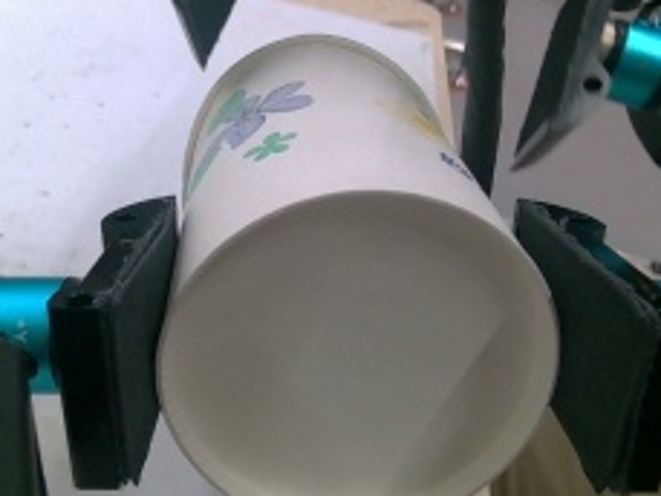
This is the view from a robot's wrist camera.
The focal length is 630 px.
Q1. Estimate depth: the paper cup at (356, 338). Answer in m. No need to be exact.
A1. approx. 0.08 metres

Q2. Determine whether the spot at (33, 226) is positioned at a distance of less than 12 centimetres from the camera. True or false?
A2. false

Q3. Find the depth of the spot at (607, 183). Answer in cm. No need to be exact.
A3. approx. 161 centimetres

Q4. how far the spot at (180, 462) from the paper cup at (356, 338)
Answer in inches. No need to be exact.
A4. approx. 6 inches

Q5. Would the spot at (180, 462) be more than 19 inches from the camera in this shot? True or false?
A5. false

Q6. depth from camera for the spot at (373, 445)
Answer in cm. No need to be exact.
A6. approx. 8 centimetres

